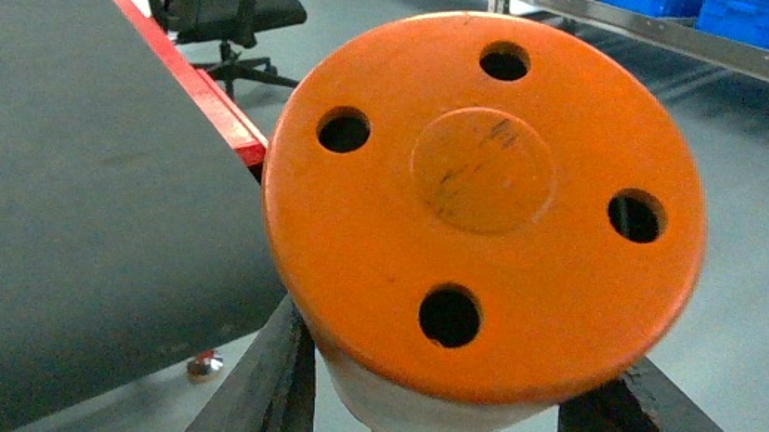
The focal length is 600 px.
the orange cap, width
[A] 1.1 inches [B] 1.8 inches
B
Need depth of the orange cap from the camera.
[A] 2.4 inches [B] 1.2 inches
A
